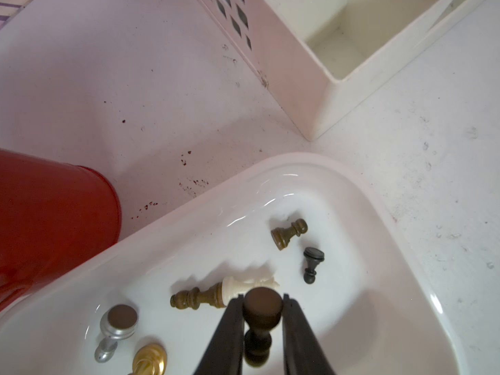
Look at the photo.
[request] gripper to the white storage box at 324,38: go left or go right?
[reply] right
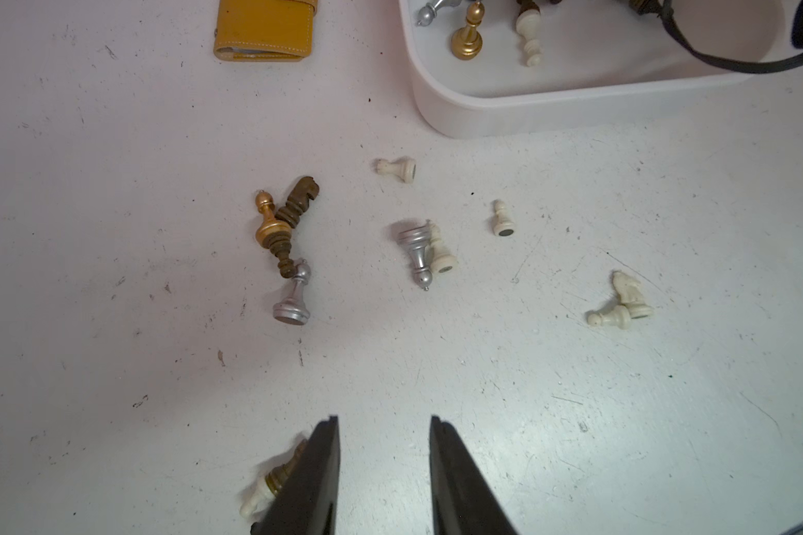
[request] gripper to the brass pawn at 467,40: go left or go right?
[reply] right
